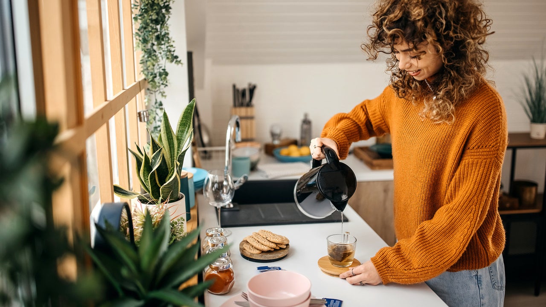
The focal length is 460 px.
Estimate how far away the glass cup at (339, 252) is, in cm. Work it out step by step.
Edges: (344, 232), (344, 267)
Physical span ≈ 10.9 cm
Span in pixels = 267 - 232 = 35 px
Depth = focal length × physical span / span in pixels = 460 × 10.9 / 35 = 143.3 cm
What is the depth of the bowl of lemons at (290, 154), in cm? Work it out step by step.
Edges: (273, 153), (310, 153)
Physical span ≈ 25.6 cm
Span in pixels = 310 - 273 = 37 px
Depth = focal length × physical span / span in pixels = 460 × 25.6 / 37 = 318.3 cm
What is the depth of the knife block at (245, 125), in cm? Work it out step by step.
Edges: (243, 106), (243, 141)
Physical span ≈ 25.2 cm
Span in pixels = 141 - 106 = 35 px
Depth = focal length × physical span / span in pixels = 460 × 25.2 / 35 = 331.2 cm
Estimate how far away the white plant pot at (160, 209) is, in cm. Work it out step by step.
Edges: (132, 212), (186, 212)
Physical span ≈ 18.4 cm
Span in pixels = 186 - 132 = 54 px
Depth = focal length × physical span / span in pixels = 460 × 18.4 / 54 = 156.7 cm
